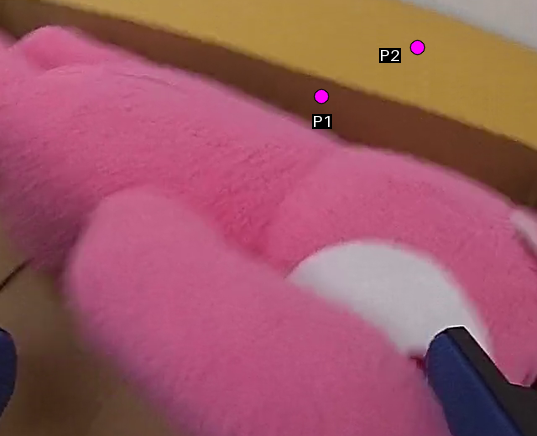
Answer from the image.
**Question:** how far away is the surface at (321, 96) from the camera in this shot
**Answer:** It's about 29.7 centimetres away.

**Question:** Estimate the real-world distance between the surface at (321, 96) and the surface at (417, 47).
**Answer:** Best guess: 31.9 centimetres.

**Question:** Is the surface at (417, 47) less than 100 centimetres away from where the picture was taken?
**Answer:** yes

